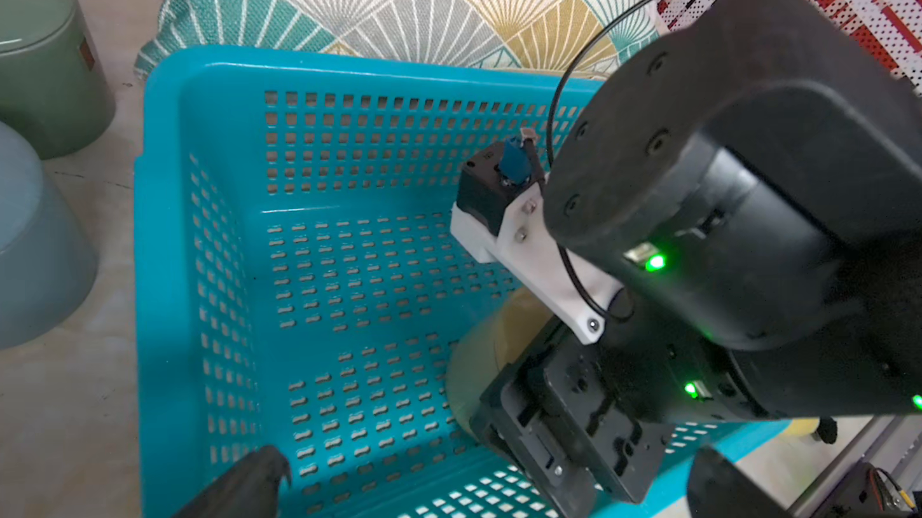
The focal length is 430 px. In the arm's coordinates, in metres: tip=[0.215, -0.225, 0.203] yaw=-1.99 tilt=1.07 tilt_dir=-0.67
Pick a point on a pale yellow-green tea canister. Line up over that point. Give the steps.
Pale yellow-green tea canister: at (486, 344)
Spot straight below the gripper: (338, 493)
Offset right in the picture ≈ 0.063 m
Offset up in the picture ≈ 0.070 m
Picture right, in the arm's axes = (cos(yaw), sin(yaw)) = (cos(-1.99), sin(-1.99)) = (-0.407, -0.913)
Picture up, in the arm's axes = (-sin(yaw), cos(yaw)) = (0.913, -0.407)
Move = offset right · picture right + offset up · picture up = 0.063 · (-0.407, -0.913) + 0.070 · (0.913, -0.407) = (0.038, -0.086) m
New position = tip + move = (0.215, -0.225) + (0.038, -0.086) = (0.253, -0.311) m
Length of the move = √(0.038² + (-0.086)²) = 0.094 m
Already lined up (within 0.02 m)? 0.094 ≥ 0.02, so no
